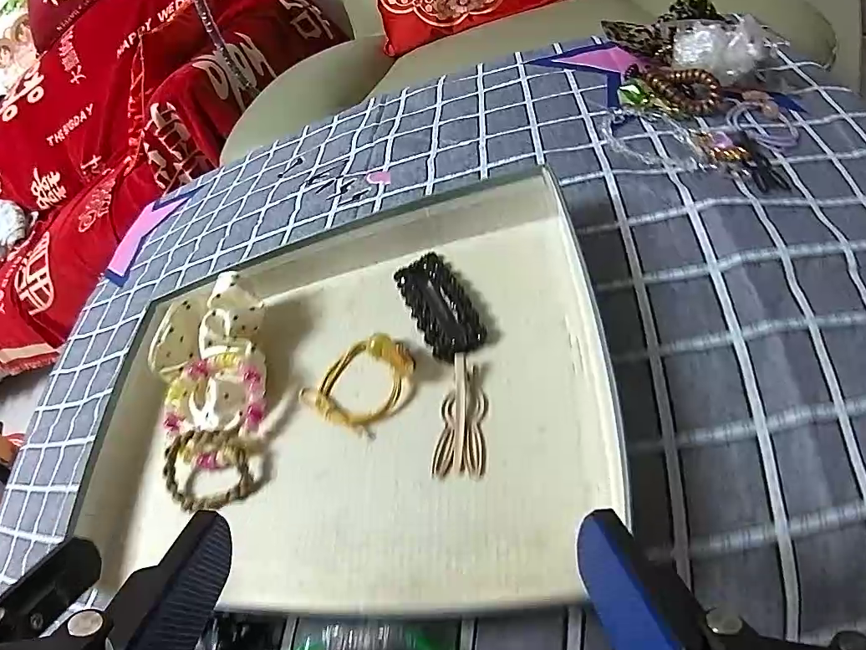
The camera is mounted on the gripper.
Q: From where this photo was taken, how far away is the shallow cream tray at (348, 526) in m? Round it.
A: 0.22
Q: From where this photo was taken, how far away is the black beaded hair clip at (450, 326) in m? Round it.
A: 0.24
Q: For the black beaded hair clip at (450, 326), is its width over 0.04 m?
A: No.
